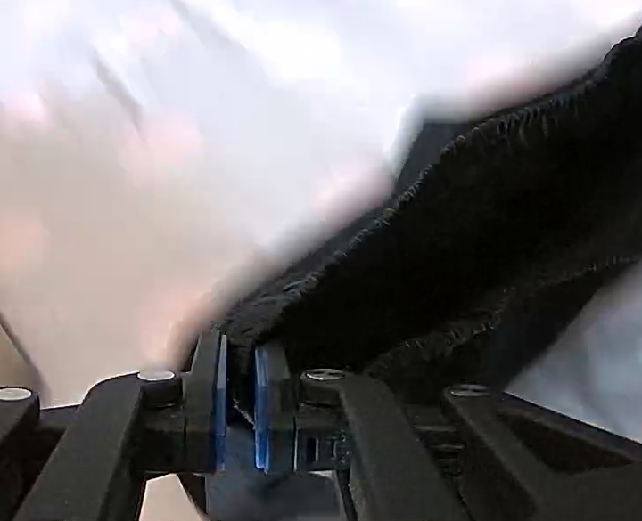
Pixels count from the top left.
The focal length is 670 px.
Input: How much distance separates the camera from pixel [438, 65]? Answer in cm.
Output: approximately 54 centimetres
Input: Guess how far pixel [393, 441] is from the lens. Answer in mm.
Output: approximately 89 millimetres
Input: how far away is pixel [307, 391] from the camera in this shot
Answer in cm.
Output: approximately 12 centimetres
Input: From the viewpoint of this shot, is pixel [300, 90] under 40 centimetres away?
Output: no
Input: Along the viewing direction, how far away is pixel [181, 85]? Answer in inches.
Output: approximately 23 inches
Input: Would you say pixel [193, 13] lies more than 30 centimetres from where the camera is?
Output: yes
